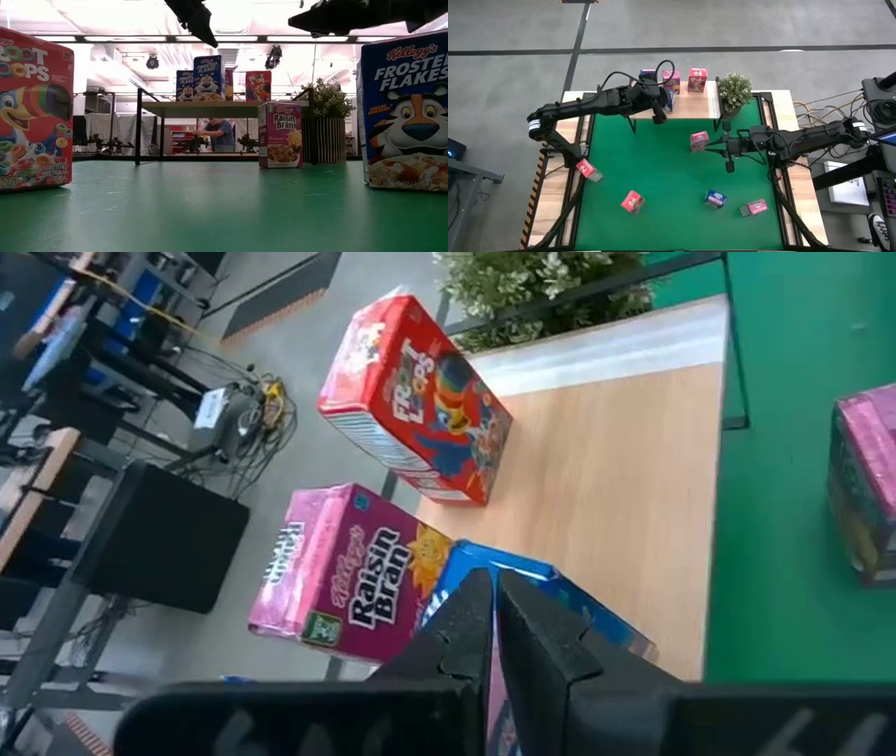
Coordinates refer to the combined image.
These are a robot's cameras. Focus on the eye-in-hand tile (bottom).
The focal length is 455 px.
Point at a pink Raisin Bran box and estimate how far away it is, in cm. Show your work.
Location: (354, 577)
Edge pixels: (324, 650), (380, 497)
Size in pixels = sqrt((380 - 324)^2 + (650 - 497)^2) = 163 px
True size: about 7.0 cm
Depth = focal length * true size / size in pixels = 455 * 7.0 / 163 = 19.5 cm
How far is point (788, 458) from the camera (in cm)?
34.4
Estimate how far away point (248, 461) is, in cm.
256.5
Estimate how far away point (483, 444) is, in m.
0.295
